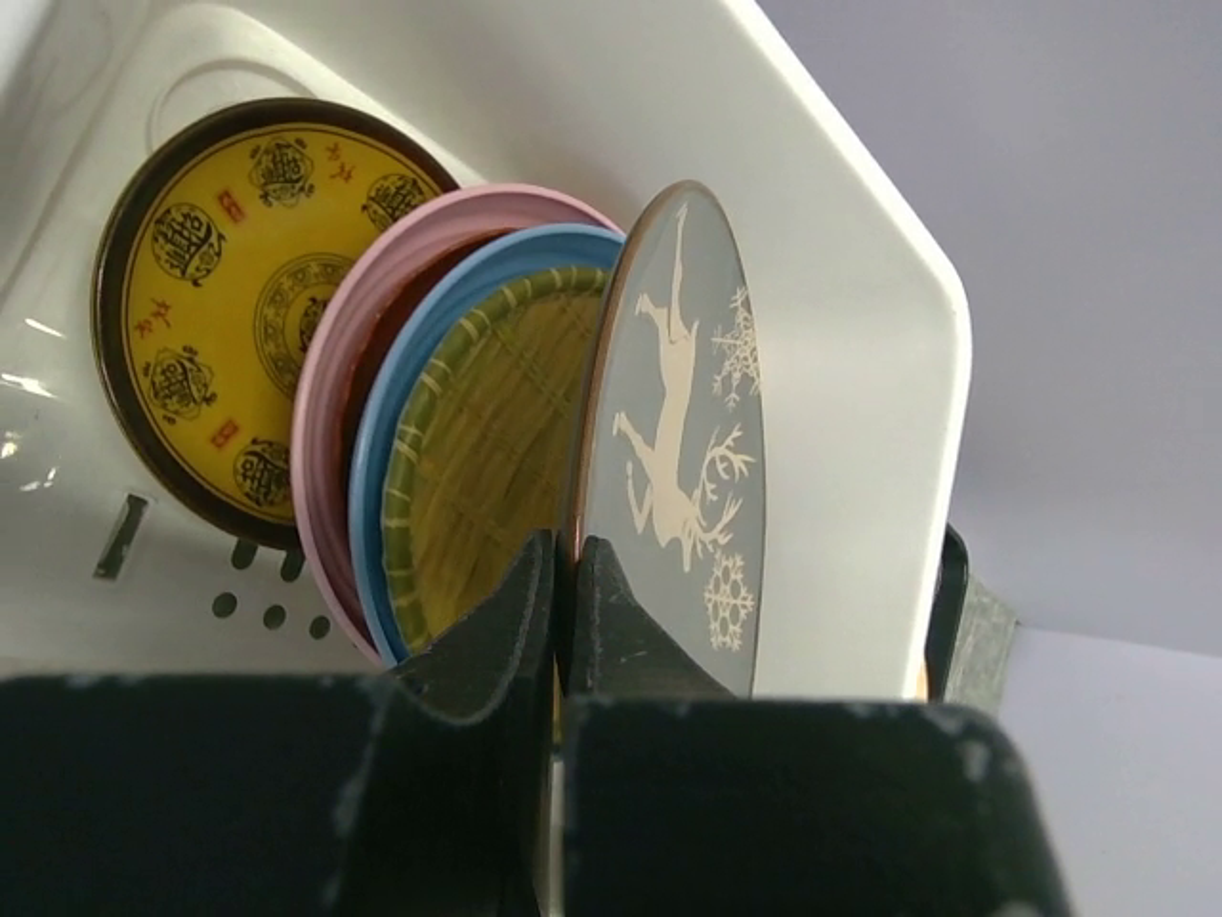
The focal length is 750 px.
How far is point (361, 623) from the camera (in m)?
0.239
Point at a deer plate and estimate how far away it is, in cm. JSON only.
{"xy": [676, 440], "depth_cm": 22.6}
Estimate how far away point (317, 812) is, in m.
0.031
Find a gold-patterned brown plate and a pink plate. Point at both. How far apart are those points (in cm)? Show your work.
Gold-patterned brown plate: at (220, 266), depth ≈ 23.3 cm
Pink plate: at (352, 337), depth ≈ 22.8 cm
Gap across the image ≈ 4.9 cm
Depth gap = 23.3 - 22.8 = 0.5 cm
Total distance = √(gap across the image² + depth gap²) = √(4.9² + 0.5²) = 4.9 cm
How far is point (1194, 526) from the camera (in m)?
0.542
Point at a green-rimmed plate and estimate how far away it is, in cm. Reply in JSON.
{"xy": [489, 451], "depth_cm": 25.7}
